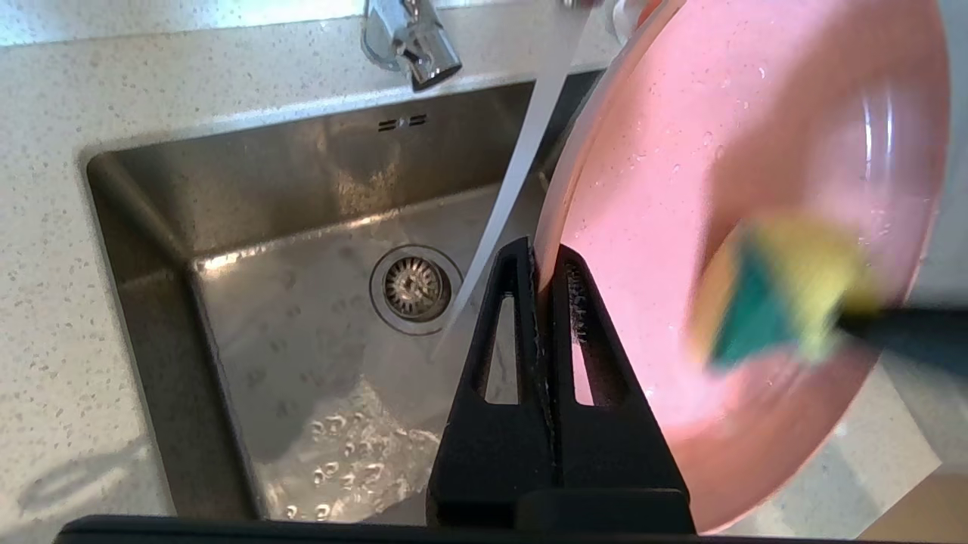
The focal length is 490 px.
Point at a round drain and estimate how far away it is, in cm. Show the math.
Position in the image: (414, 278)
Edge pixels: (394, 328), (429, 248)
Apparent size = √((429 - 394)² + (328 - 248)²) = 87 px
Actual size ≈ 11.6 cm
Depth = focal length × actual size / apparent size = 490 × 11.6 / 87 = 65.3 cm
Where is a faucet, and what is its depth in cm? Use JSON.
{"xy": [408, 46], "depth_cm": 38.5}
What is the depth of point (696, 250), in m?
0.174
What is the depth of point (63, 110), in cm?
36.0
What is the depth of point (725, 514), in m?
0.179
